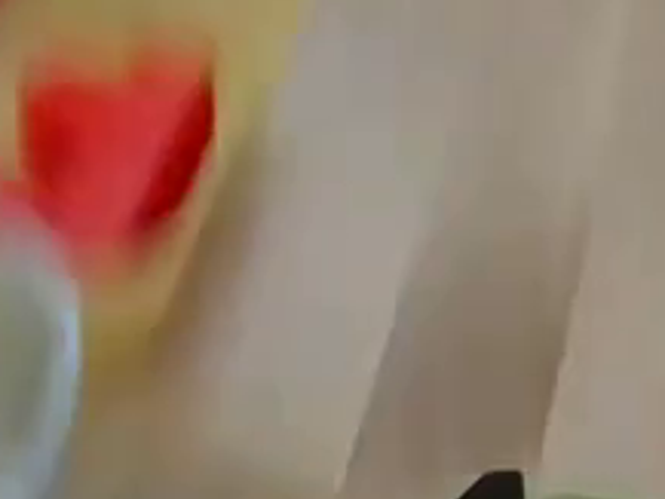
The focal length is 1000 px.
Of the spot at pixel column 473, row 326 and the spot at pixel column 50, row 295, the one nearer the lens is the spot at pixel column 50, row 295.
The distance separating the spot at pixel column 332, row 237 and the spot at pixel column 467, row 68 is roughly 0.08 m.
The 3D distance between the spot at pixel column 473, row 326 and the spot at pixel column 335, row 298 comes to 0.04 m.
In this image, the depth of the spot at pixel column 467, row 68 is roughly 0.31 m.
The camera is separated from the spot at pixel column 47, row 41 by 0.29 m.
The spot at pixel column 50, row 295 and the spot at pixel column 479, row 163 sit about 0.15 m from each other.
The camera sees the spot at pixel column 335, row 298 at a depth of 0.27 m.
